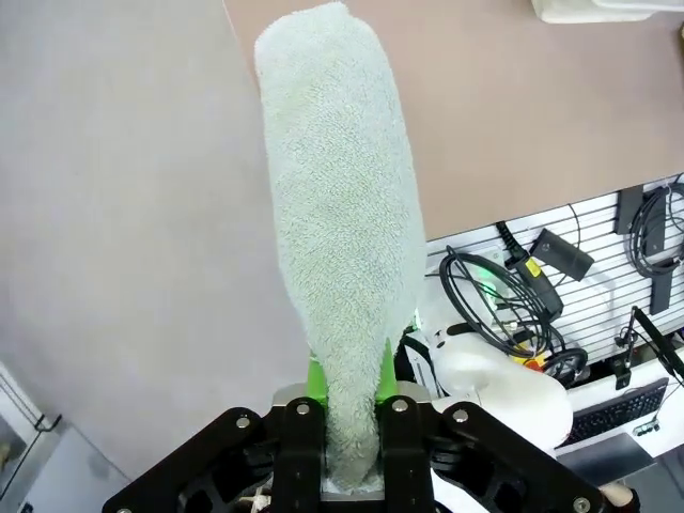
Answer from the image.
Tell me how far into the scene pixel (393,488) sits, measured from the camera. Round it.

Approx. 8 cm.

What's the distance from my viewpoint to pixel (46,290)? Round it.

Approx. 187 cm.

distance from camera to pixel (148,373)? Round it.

Approx. 208 cm.

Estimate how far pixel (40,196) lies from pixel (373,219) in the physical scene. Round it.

Approx. 216 cm.

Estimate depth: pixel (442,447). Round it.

Approx. 11 cm.

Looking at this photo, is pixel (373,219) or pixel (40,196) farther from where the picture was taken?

Pixel (40,196).

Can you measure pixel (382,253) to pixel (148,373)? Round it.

Approx. 237 cm.

